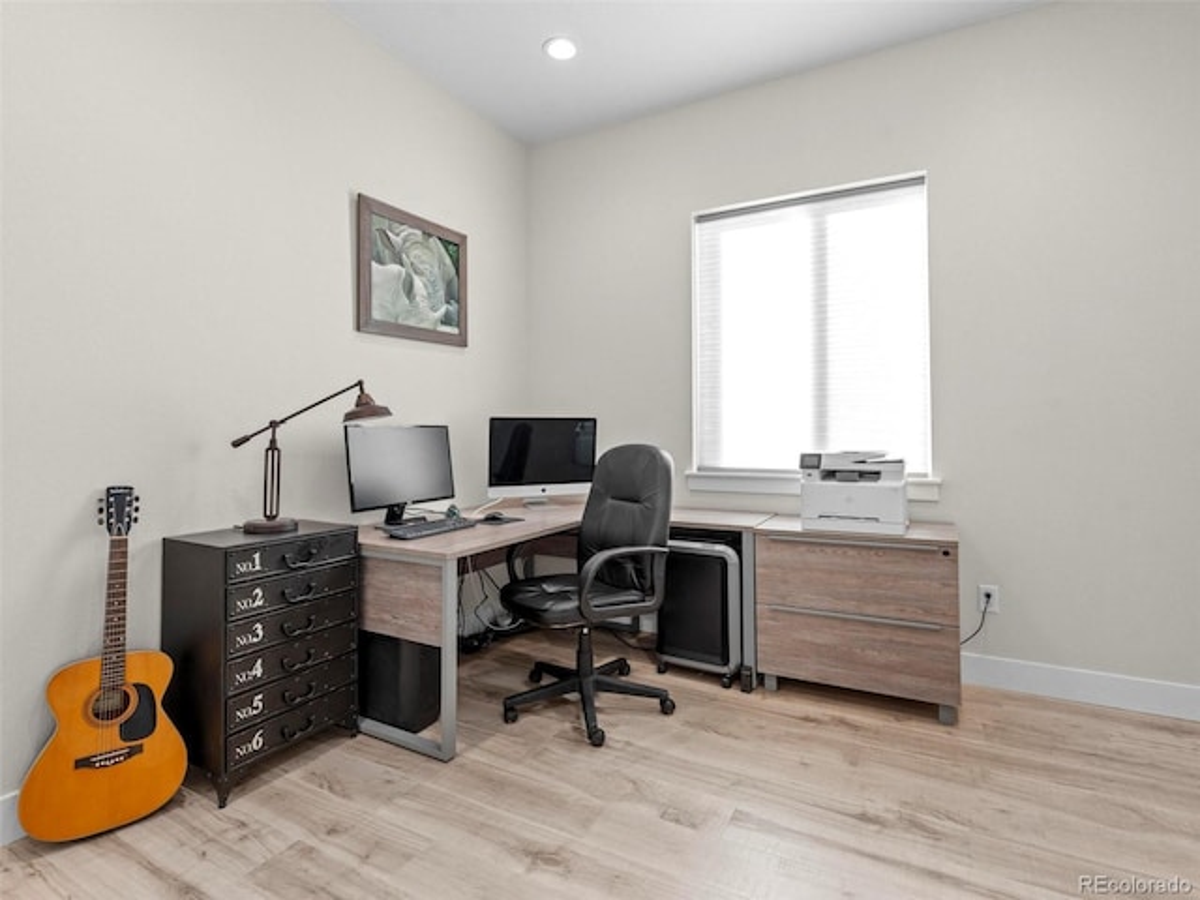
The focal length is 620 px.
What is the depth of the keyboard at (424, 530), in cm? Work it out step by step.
Endpoints: (385, 533), (476, 523)
Real span ≈ 37.5 cm
Span in pixels = √((476 − 385)² + (533 − 523)²) = 92 px
Depth = focal length × real span / span in pixels = 620 × 37.5 / 92 = 252.7 cm
